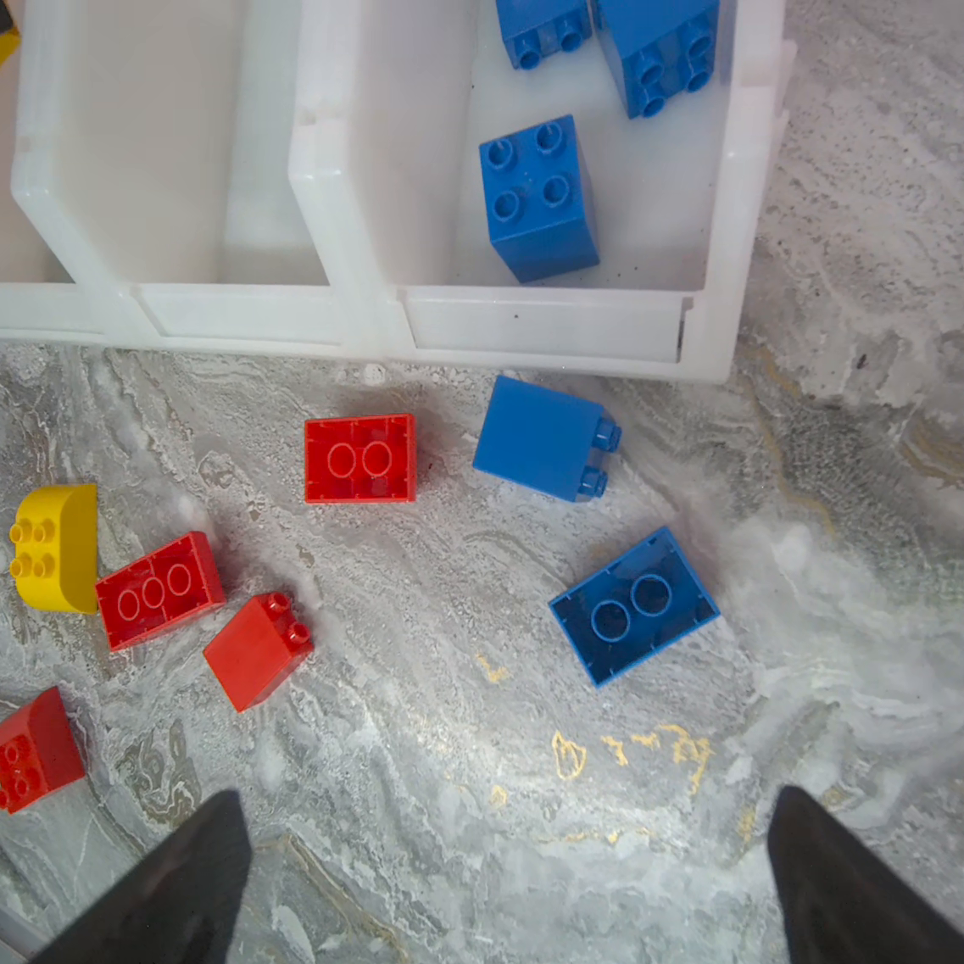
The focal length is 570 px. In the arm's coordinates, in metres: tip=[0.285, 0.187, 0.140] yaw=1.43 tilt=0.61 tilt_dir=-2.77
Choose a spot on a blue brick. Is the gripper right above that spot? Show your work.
Blue brick: at (643, 602)
Where the gripper would land: (597, 670)
Error right in the image ≈ 0.015 m
Error up in the image ≈ 0.021 m
Image right, in the arm's axes = (cos(yaw), sin(yaw)) = (cos(1.43), sin(1.43)) = (0.140, 0.990)
Image up, in the arm's axes = (-sin(yaw), cos(yaw)) = (-0.990, 0.140)
Move = error right × image right + error up × image up = 0.015 × (0.140, 0.990) + 0.021 × (-0.990, 0.140) = (-0.019, 0.018) m
Target = tip + move = (0.285, 0.187) + (-0.019, 0.018) = (0.266, 0.205) m
Distance to move = √((-0.019)² + 0.018²) = 0.026 m
Lined up (within 0.02 m)? 0.026 ≥ 0.02, so no
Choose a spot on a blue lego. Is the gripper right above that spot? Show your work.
Blue lego: at (552, 436)
Where the gripper would land: (597, 670)
Error right in the image ≈ -0.013 m
Error up in the image ≈ 0.074 m
Image right, in the arm's axes = (cos(yaw), sin(yaw)) = (cos(1.43), sin(1.43)) = (0.140, 0.990)
Image up, in the arm's axes = (-sin(yaw), cos(yaw)) = (-0.990, 0.140)
Move = error right × image right + error up × image up = -0.013 × (0.140, 0.990) + 0.074 × (-0.990, 0.140) = (-0.075, -0.003) m
Target = tip + move = (0.285, 0.187) + (-0.075, -0.003) = (0.210, 0.184) m
Distance to move = √((-0.075)² + (-0.003)²) = 0.075 m
Lined up (within 0.02 m)? 0.075 ≥ 0.02, so no
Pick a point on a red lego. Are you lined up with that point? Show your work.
Red lego: at (168, 587)
Where the gripper would land: (597, 670)
Error right in the image ≈ -0.194 m
Error up in the image ≈ 0.020 m
Image right, in the arm's axes = (cos(yaw), sin(yaw)) = (cos(1.43), sin(1.43)) = (0.140, 0.990)
Image up, in the arm's axes = (-sin(yaw), cos(yaw)) = (-0.990, 0.140)
Move = error right × image right + error up × image up = -0.194 × (0.140, 0.990) + 0.020 × (-0.990, 0.140) = (-0.047, -0.189) m
Target = tip + move = (0.285, 0.187) + (-0.047, -0.189) = (0.238, -0.002) m
Distance to move = √((-0.047)² + (-0.189)²) = 0.195 m
Lined up (within 0.02 m)? 0.195 ≥ 0.02, so no
